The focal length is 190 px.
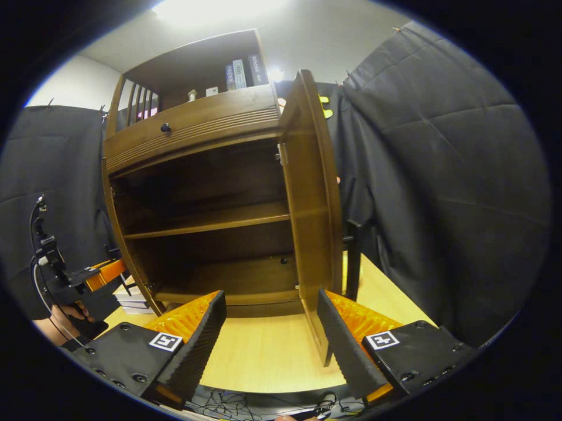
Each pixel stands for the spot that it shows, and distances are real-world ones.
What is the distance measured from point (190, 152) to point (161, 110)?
0.587 meters

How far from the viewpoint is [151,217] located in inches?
26.62

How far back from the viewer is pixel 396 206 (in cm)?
91.5

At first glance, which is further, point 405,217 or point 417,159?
point 405,217

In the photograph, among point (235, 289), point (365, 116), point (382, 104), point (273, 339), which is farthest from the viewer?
point (365, 116)

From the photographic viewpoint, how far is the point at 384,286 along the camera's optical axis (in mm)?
578

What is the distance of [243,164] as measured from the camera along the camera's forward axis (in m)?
0.816

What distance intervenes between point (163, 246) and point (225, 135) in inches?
25.93

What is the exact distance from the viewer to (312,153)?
0.574ft

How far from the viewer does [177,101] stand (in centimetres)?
67.2

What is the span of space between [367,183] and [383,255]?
53.4 centimetres

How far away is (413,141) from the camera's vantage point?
65.9cm

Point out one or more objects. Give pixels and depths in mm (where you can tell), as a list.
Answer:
- light wooden table [258,363]
- drawer knob [165,127]: 382 mm
- wooden shoe cabinet [193,140]: 409 mm

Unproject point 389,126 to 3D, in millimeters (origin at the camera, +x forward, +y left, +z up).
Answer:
(799, -590, 519)

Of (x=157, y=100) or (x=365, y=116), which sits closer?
(x=157, y=100)

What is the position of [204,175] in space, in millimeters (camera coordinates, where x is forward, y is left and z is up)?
(785, 346, 181)

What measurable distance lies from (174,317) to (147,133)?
0.553 m

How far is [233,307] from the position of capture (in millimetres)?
642
